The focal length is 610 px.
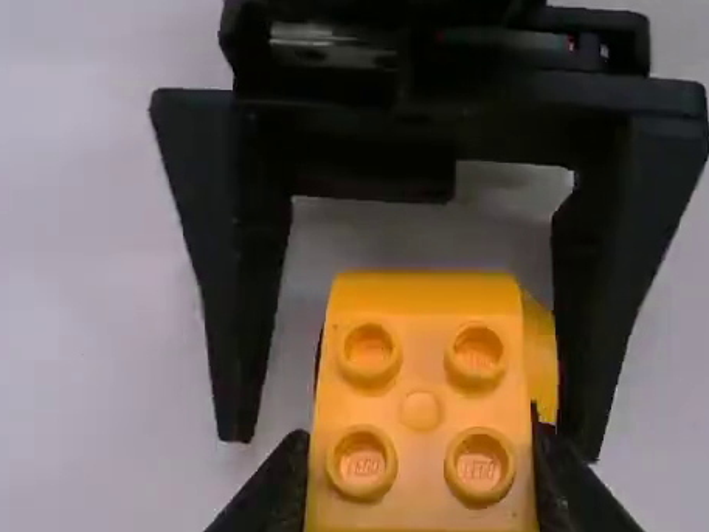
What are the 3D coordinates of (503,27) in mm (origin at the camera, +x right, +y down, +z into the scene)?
(33, -54, 131)

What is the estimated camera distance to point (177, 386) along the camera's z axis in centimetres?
17.9

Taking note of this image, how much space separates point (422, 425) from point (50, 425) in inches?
5.11

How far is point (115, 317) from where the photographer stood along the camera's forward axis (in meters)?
0.19

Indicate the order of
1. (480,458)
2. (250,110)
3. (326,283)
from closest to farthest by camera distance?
(480,458), (250,110), (326,283)

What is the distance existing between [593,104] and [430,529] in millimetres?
93

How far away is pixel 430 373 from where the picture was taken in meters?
0.09

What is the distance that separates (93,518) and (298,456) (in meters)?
0.10

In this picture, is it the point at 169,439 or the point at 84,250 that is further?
the point at 84,250

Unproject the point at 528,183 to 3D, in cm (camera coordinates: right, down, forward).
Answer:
(6.1, -2.9, 20.8)

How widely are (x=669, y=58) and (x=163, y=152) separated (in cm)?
21.1

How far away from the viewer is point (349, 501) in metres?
0.08

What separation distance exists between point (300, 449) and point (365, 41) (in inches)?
3.62

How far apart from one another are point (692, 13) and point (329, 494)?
0.27m

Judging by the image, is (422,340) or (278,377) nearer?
(422,340)

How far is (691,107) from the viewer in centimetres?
12.2

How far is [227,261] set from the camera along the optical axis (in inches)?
5.35

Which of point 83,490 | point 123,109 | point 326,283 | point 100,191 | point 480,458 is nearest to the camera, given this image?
point 480,458

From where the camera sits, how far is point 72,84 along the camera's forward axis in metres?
0.26

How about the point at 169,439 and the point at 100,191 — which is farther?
the point at 100,191

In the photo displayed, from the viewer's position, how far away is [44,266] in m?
0.21

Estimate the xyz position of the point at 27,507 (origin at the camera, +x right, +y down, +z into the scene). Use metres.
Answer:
(-0.082, 0.061, 0.165)

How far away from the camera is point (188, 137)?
0.13 meters
